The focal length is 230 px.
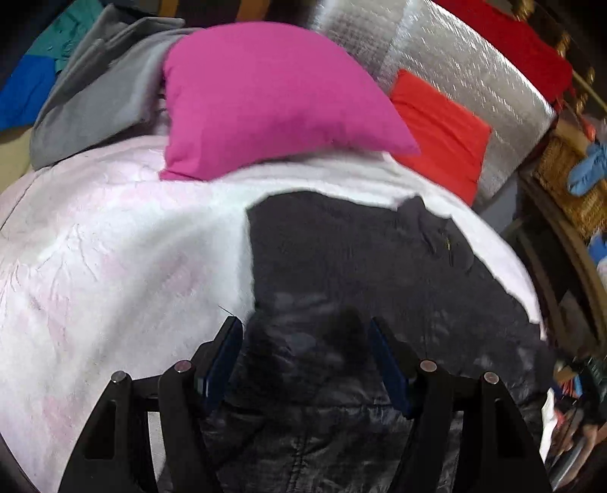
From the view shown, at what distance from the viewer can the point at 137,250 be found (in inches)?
6.70

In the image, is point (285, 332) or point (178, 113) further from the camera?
point (178, 113)

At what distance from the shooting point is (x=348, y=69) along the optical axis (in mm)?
282

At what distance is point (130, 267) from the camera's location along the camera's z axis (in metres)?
0.159

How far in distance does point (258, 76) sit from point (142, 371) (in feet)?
1.090

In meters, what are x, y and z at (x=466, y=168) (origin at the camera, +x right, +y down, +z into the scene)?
(0.516, -0.287, 0.564)

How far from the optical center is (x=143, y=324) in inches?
5.45

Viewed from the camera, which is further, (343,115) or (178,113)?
(343,115)

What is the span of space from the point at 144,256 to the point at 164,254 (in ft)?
0.066

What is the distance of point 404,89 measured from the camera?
1.804 ft

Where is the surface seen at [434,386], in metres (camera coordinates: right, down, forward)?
(0.044, 0.043, 0.061)

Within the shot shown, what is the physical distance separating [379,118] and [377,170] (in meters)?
0.123

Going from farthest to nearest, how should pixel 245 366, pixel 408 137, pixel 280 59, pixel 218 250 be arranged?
1. pixel 408 137
2. pixel 280 59
3. pixel 218 250
4. pixel 245 366

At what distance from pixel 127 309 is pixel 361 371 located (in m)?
0.180

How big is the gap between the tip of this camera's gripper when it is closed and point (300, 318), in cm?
2.1

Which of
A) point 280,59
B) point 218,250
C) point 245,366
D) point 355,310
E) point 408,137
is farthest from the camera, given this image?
point 408,137

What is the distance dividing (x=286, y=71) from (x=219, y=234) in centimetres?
23.6

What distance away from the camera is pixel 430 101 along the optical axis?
1.762 feet

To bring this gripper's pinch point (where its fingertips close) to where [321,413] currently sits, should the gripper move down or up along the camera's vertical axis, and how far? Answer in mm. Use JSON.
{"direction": "down", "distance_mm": 66}

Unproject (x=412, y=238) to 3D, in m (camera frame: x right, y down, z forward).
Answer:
(0.144, -0.027, 0.282)

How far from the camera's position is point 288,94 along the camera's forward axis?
9.17 inches

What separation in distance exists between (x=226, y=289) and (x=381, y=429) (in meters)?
0.166

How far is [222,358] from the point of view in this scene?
0.270 ft

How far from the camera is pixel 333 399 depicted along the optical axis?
0.133 m

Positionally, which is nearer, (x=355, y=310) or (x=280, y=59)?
(x=355, y=310)

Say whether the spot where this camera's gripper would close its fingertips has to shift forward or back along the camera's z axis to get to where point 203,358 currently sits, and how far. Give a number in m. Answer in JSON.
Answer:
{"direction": "back", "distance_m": 0.053}

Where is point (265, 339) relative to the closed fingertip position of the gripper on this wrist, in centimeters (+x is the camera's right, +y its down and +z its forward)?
(-2.4, 1.6, 0.8)
